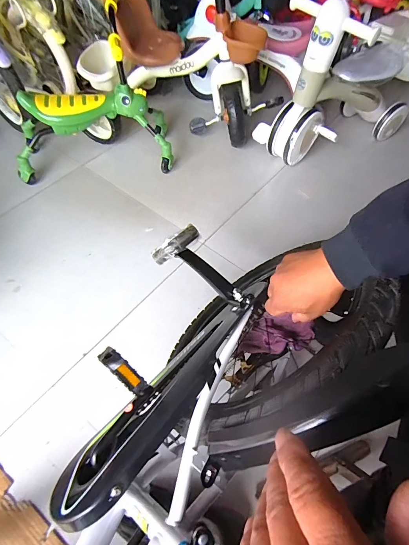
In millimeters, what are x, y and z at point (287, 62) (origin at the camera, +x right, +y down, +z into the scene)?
(320, -804, 1232)

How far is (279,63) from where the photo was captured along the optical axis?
1.245 metres

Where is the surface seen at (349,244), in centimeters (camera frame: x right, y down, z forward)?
(17.6, -3.3, 37.2)

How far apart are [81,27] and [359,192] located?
4.267ft

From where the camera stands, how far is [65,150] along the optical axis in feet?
3.789

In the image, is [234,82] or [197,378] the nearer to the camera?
[197,378]

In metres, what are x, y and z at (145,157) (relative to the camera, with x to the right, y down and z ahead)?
(-0.218, -0.421, 1.170)

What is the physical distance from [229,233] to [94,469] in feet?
2.619

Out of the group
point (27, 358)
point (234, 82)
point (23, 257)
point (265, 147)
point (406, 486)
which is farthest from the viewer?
point (265, 147)

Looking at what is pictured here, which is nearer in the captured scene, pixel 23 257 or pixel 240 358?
pixel 240 358

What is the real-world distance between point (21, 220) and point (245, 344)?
2.860 ft

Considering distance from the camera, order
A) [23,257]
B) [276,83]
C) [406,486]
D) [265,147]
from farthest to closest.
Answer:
[276,83] > [265,147] > [23,257] > [406,486]

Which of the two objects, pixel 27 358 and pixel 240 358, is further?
pixel 27 358

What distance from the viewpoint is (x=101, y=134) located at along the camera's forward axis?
1.136 m

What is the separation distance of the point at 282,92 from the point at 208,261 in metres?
1.088

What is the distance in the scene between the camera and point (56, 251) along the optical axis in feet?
3.229

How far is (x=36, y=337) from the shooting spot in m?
0.841

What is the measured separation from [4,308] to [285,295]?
0.821 metres

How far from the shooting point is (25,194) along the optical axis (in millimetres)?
1149

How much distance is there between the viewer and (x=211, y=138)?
1.294 m

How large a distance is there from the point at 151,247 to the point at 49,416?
548 mm

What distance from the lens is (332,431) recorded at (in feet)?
0.947

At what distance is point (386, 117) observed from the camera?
125.8 centimetres
